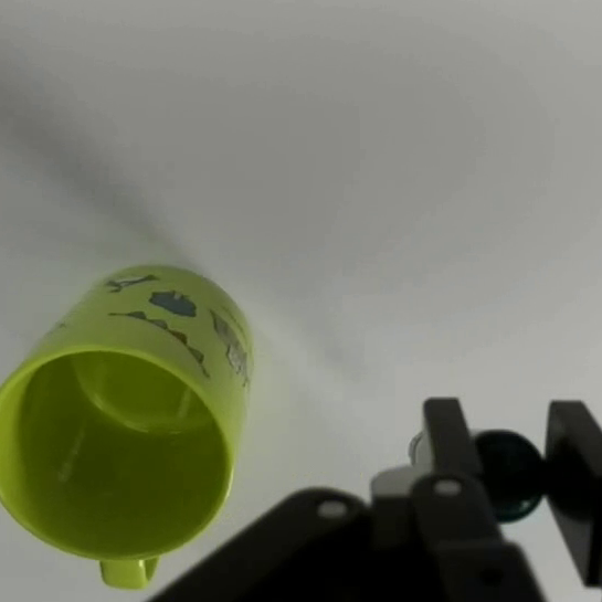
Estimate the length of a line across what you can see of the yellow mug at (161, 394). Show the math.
Real span ≈ 11.7 cm
Endpoints: (29, 529), (240, 314)
Apparent span = sqrt((240 - 29)^2 + (529 - 314)^2) = 301 px
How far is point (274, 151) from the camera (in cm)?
33.2
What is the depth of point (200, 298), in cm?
32.9
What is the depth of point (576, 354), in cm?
37.4
